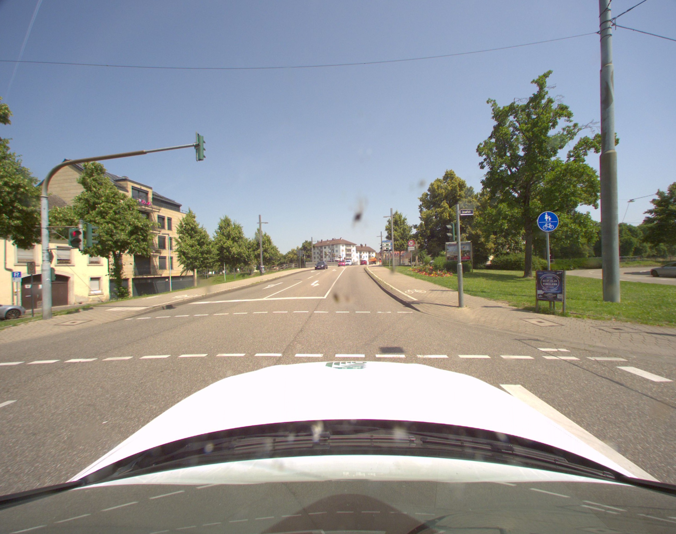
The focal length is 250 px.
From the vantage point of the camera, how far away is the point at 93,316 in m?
9.62

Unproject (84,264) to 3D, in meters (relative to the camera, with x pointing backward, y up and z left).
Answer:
(-24.47, 0.10, 25.03)

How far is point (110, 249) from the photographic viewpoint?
16.4 metres

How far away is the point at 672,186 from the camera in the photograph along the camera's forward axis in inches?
1672

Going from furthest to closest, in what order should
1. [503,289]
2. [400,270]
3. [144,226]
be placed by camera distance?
[400,270] > [144,226] > [503,289]

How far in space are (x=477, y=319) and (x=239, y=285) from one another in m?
18.0

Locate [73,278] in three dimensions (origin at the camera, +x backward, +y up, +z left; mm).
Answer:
(-23430, -1174, 24944)

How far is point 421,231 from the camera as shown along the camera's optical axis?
41165 millimetres

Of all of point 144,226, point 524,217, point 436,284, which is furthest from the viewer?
point 524,217

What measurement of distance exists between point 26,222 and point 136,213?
514cm

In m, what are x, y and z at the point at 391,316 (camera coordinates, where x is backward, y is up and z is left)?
(-7.84, -1.56, -1.50)

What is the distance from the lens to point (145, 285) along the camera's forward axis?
102ft

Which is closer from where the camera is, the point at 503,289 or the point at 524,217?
the point at 503,289

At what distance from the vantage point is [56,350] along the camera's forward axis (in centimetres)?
555

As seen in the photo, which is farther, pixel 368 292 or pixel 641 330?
pixel 368 292

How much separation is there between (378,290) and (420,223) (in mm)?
29048

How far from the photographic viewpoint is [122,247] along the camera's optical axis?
17.1m

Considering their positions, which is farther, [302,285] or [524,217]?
[524,217]

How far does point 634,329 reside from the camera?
5747 mm

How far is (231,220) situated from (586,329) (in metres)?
32.6

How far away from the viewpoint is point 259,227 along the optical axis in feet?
104

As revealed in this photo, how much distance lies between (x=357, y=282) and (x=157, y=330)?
14.3m

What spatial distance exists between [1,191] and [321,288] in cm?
1495
